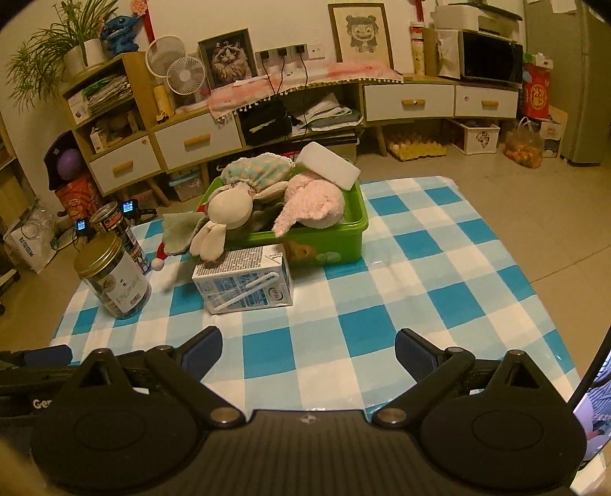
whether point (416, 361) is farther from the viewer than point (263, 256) No
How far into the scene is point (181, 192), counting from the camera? Approx. 1254 mm
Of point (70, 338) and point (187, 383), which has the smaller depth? Point (187, 383)
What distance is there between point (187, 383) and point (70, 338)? Approx. 466 mm
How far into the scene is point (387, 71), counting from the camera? Approx. 1004 mm
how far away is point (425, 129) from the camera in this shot Approx. 1360 mm
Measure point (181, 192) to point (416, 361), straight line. Approx. 1376 mm
